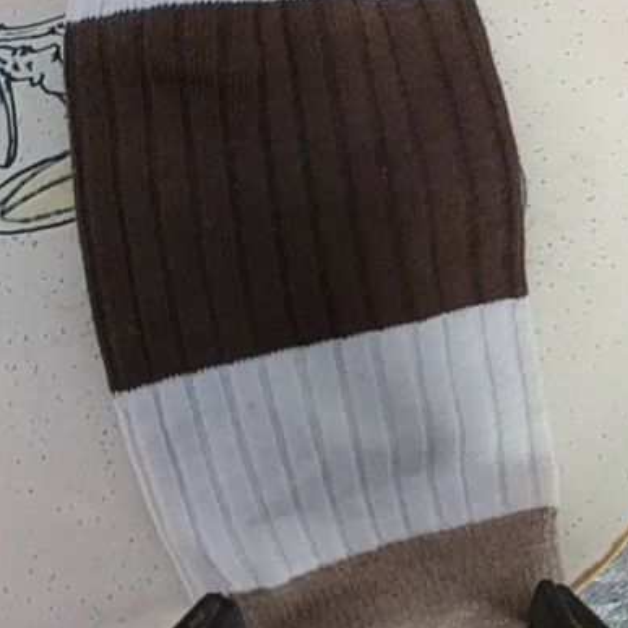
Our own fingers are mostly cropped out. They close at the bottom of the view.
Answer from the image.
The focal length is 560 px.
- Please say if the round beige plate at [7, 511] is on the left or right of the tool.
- The answer is left.
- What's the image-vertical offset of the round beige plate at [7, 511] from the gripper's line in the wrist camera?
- Just 0.6 inches up.
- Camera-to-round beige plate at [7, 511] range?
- Maybe 3.4 inches.
